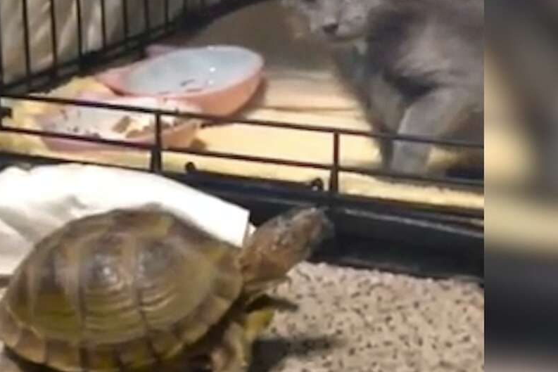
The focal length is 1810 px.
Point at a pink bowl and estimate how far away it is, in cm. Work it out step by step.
Location: (144, 137)
Endpoints: (41, 127), (200, 124)
Size in the image = sqrt((200 - 41)^2 + (127 - 124)^2) = 159 px
True size ≈ 14.0 cm
Depth = focal length * true size / size in the image = 1810 * 14.0 / 159 = 159.4 cm
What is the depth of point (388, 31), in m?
1.587
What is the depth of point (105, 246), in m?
1.251
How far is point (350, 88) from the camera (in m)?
1.655
